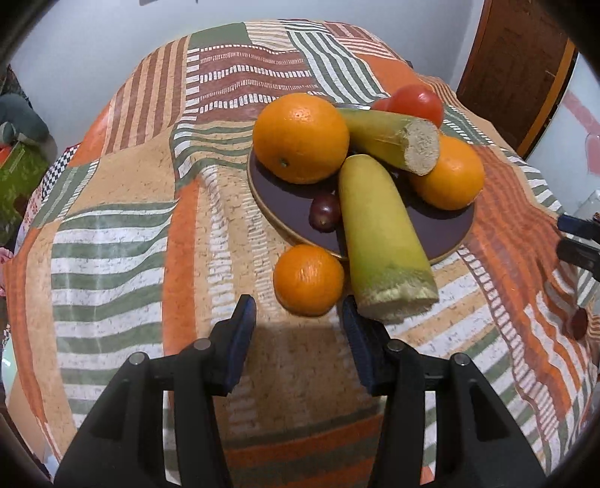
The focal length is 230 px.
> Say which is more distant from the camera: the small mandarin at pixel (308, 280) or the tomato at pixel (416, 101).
tomato
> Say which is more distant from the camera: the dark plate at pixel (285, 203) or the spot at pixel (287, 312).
dark plate at pixel (285, 203)
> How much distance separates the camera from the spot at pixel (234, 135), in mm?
217
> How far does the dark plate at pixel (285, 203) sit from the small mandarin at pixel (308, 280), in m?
0.066
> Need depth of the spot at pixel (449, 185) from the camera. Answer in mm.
128
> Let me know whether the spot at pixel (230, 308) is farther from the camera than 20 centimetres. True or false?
False
